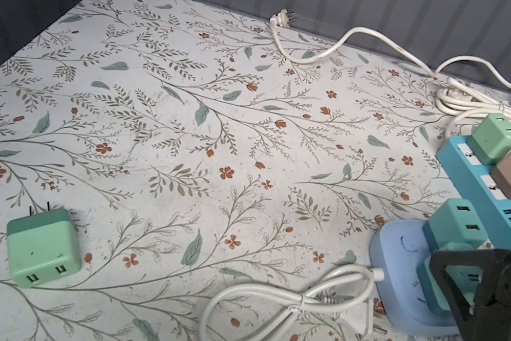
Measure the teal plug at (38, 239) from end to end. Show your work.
Physical size ~ 5.0 cm
Opposite edges: (32, 215), (50, 280)
Apparent size = sqrt((50 - 32)**2 + (280 - 215)**2) = 67 px
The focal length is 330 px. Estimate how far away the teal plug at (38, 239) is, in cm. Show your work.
Distance = focal length * physical size / apparent size = 330 * 5.0 / 67 = 24.6 cm
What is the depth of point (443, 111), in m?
0.519
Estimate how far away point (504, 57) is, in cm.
60.5
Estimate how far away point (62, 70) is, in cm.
39.8
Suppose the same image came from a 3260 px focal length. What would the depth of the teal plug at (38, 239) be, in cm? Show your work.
Distance = focal length * physical size / apparent size = 3260 * 5.0 / 67 = 243.3 cm
